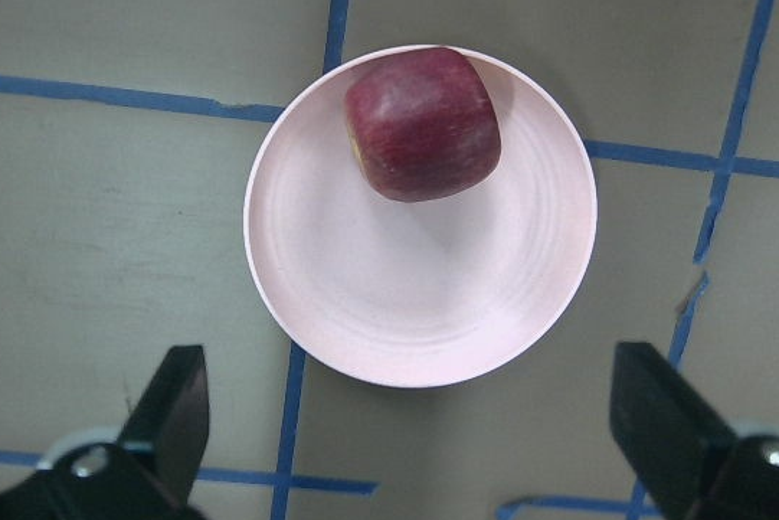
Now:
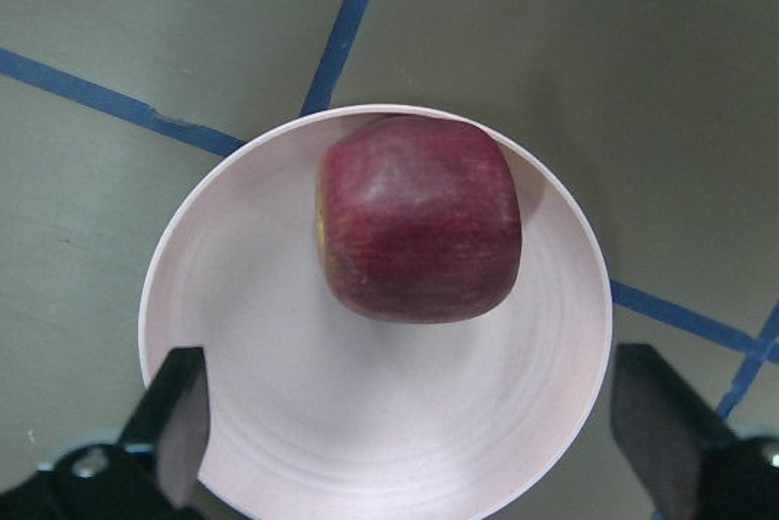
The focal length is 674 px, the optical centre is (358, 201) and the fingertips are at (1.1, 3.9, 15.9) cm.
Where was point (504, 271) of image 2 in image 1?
[488, 138]
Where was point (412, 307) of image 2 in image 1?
[431, 180]
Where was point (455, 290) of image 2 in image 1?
[457, 159]
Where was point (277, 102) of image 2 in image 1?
[303, 73]
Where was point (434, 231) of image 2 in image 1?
[430, 121]
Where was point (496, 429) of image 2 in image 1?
[530, 277]
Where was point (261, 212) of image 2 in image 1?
[312, 154]
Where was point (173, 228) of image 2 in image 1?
[254, 177]
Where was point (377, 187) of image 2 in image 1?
[385, 104]
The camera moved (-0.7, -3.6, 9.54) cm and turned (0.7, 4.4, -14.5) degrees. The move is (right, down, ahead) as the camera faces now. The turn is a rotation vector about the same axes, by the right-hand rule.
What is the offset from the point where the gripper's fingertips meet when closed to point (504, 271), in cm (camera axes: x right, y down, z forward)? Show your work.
In image 1: (488, 138)
Lens distortion: small
Without the rotation = (488, 138) rotated by (-0.7, -4.4, 14.5) degrees = (446, 175)
Parallax in y = 175 - 271 = -96 px
Pixels from centre = 175 - 201 = -26 px
Depth = (focal length · move down - pixels from centre · move ahead) / parallax = (674 · (-3.6) - (-26) · 9.54) / (-96) = (-2426.4 - (-248.04)) / (-96) = -2178.36 / (-96) = 22.7 cm
Right of the camera = (x - centre x) · depth / focal length = (504 - 358) · 22.7 / 674 = 4.9 cm
Down from the camera = (y - centre y) · depth / focal length = (271 - 201) · 22.7 / 674 = 2.4 cm
From the fingertips = (right, down, depth) - fingertips = (4.9, 2.4, 22.7) - (1.1, 3.9, 15.9) = (3.8, -1.5, 6.8) cm
Between the fingers? no
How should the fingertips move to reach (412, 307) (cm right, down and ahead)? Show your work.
In image 1: (431, 180)
Lens distortion: small
Without the rotation = (431, 180) rotated by (-0.7, -4.4, 14.5) degrees = (381, 201)
Parallax in y = 201 - 307 = -106 px
Pixels from centre = 201 - 201 = 0 px
Depth = (focal length · move down - pixels from centre · move ahead) / parallax = (674 · (-3.6) - 0 · 9.54) / (-106) = (-2426.4 - 0) / (-106) = -2426.4 / (-106) = 22.9 cm
Right of the camera = (x - centre x) · depth / focal length = (412 - 358) · 22.9 / 674 = 1.8 cm
Down from the camera = (y - centre y) · depth / focal length = (307 - 201) · 22.9 / 674 = 3.6 cm
From the fingertips = (right, down, depth) - fingertips = (1.8, 3.6, 22.9) - (1.1, 3.9, 15.9) = (0.7, -0.3, 7.0) cm
Between the fingers? no
